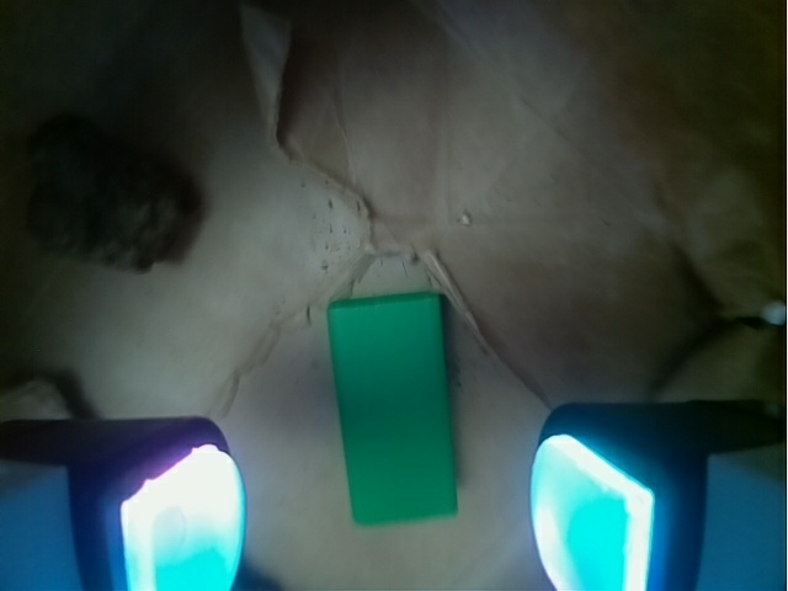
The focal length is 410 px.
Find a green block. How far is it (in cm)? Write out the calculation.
Position in the image: (394, 410)
Edges: (384, 297), (402, 521)
Apparent size = √((402 − 384)² + (521 − 297)²) = 225 px
Physical size ≈ 6.0 cm
Distance from the camera = focal length × physical size / apparent size = 410 × 6.0 / 225 = 10.9 cm
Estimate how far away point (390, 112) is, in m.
0.108
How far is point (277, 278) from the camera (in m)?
0.116
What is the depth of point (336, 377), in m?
0.105
